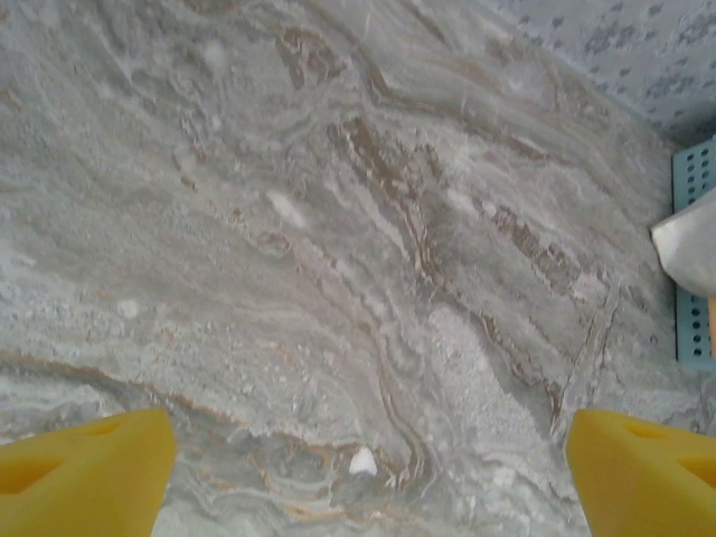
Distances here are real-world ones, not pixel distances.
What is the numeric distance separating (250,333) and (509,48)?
37.4cm

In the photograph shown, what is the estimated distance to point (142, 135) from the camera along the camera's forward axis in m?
0.258

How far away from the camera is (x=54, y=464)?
0.070m

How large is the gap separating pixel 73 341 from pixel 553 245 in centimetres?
39.3

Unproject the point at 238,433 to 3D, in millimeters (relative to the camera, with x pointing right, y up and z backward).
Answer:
(-74, -98, -261)

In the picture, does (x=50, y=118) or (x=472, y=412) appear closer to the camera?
(x=50, y=118)

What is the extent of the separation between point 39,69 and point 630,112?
1.912 feet

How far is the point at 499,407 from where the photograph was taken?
0.362 metres

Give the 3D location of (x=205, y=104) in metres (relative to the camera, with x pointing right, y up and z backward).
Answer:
(-0.101, 0.105, -0.279)

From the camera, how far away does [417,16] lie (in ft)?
1.243

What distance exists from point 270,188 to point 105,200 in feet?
0.317

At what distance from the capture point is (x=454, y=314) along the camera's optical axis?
353mm

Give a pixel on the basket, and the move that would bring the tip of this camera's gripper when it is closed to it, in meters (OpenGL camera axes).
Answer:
(693,179), offset (0.400, 0.144, -0.435)

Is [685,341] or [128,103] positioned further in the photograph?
[685,341]

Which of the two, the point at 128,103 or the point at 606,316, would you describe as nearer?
the point at 128,103

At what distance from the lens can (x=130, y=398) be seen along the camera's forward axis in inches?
9.31

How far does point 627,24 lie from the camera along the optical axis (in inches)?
17.34

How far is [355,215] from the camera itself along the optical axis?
321 mm
